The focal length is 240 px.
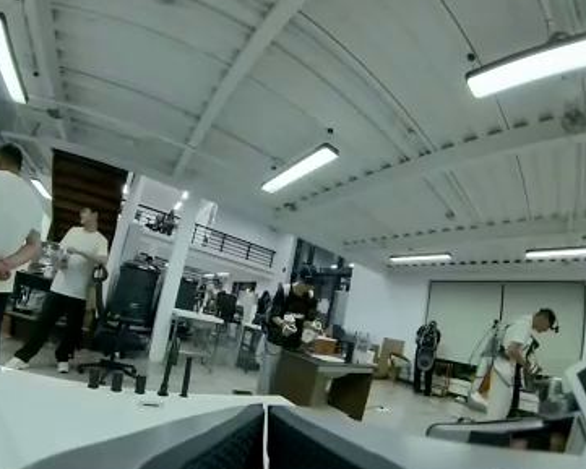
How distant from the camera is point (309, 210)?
384.1cm

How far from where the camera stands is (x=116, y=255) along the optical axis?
3.24 metres

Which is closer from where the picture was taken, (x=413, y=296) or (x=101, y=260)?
(x=101, y=260)

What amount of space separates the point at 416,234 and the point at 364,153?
94.78 inches

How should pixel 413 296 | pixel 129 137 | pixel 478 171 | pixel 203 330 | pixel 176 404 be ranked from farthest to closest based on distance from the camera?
pixel 413 296 > pixel 203 330 > pixel 129 137 > pixel 478 171 > pixel 176 404

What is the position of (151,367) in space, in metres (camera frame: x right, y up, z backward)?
(-1.818, -1.679, -2.521)

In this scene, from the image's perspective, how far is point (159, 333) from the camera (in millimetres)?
2938

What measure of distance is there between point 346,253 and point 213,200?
3035 mm

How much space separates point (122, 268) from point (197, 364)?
1.90 m

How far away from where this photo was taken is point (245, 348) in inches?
149.00

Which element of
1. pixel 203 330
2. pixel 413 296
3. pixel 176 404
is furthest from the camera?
pixel 413 296

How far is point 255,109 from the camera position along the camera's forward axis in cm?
238.4

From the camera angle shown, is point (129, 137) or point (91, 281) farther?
point (129, 137)

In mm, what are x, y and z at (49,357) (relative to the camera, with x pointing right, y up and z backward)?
(-2678, -1244, -1685)

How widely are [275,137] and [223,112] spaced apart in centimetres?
61.9

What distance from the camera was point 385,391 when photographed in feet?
12.81

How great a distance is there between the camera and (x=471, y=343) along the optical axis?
462.1 centimetres

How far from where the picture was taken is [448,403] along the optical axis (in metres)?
3.65

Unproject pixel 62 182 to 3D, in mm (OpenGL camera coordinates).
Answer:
(-3771, 1074, -3119)

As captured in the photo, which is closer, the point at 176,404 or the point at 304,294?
the point at 176,404

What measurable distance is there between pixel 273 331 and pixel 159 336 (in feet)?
6.43

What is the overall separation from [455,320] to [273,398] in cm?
559.1

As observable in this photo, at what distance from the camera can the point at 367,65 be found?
1.76 m
